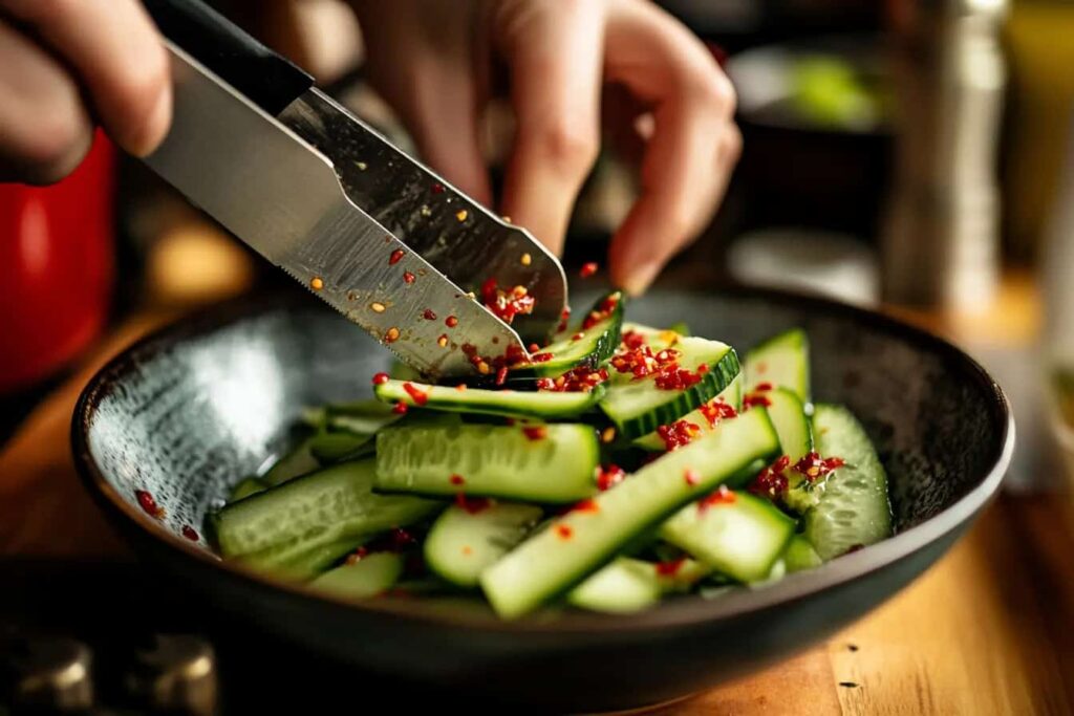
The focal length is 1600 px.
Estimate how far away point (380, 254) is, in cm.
40.8
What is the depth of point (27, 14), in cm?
35.8
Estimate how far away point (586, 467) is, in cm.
38.0
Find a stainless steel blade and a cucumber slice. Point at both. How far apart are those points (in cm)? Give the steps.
Stainless steel blade: at (317, 224), depth: about 40.3 cm
Cucumber slice: at (623, 516), depth: about 36.8 cm
Difference across the image: about 10.3 cm
Depth difference = 40.3 - 36.8 = 3.5 cm
Straight-line distance = sqrt(difference across the image^2 + depth difference^2) = sqrt(10.3^2 + 3.5^2) = 10.9 cm
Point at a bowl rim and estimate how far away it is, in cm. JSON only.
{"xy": [574, 619], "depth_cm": 33.1}
